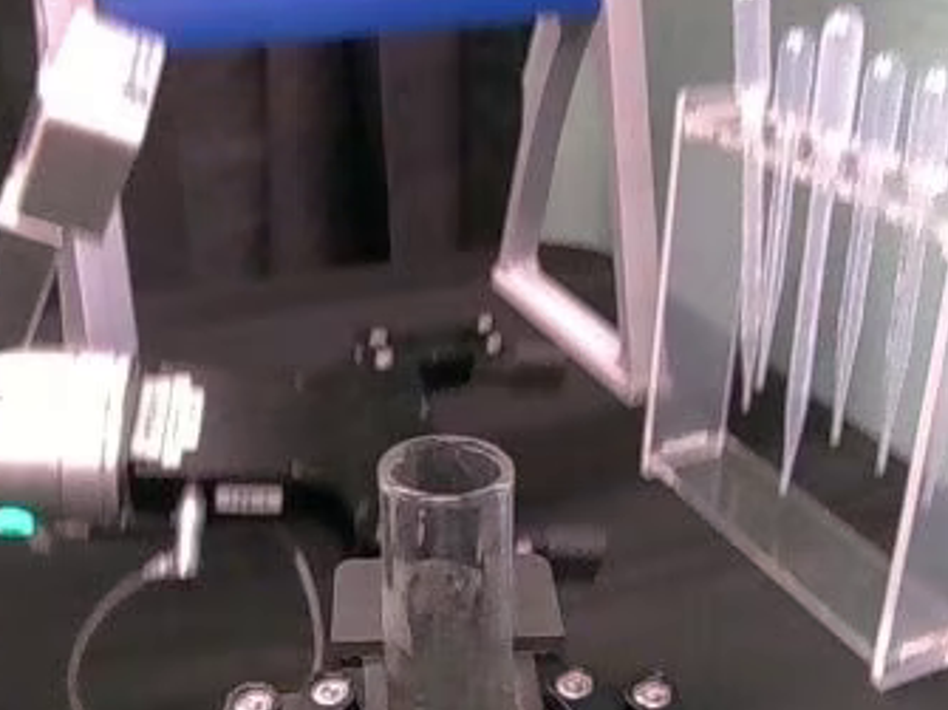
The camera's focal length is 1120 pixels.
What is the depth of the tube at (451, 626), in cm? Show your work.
True span ≈ 1.6 cm
Edge pixels: (386, 626), (510, 626)
Span in the image = 510 - 386 = 124 px
Distance from the camera = focal length × true span / span in the image = 1120 × 1.6 / 124 = 14.5 cm
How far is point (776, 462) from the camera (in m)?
0.56
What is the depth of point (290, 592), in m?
0.48
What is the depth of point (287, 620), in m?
0.46
